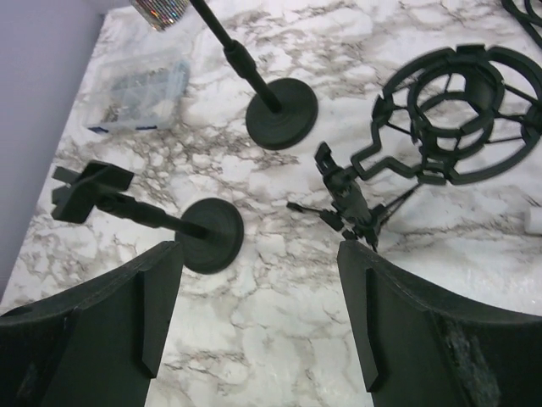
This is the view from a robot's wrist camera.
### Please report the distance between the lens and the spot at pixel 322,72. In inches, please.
19

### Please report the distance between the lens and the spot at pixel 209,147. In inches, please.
21

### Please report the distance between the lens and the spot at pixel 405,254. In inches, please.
15

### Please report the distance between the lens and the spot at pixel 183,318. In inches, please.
18

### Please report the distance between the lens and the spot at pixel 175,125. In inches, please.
22

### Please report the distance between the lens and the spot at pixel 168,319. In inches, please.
5

